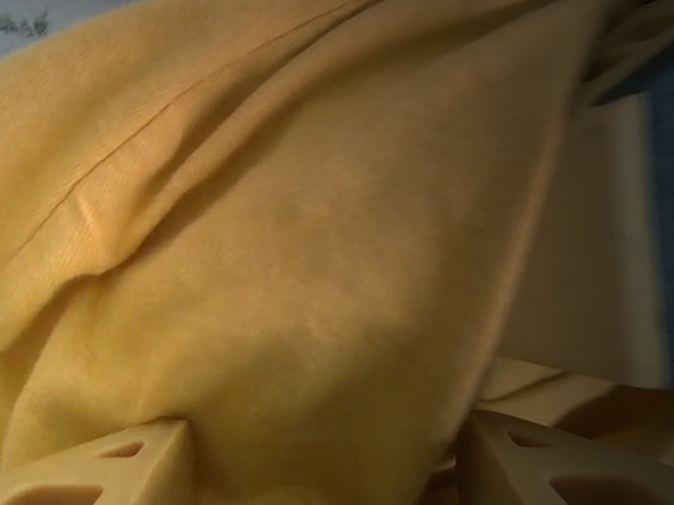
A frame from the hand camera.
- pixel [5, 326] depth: 9 cm.
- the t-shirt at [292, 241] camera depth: 8 cm.
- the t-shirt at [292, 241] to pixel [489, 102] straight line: 3 cm.
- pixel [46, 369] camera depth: 9 cm.
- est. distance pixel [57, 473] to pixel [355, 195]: 5 cm.
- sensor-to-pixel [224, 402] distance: 9 cm.
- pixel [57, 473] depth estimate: 7 cm.
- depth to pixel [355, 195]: 8 cm.
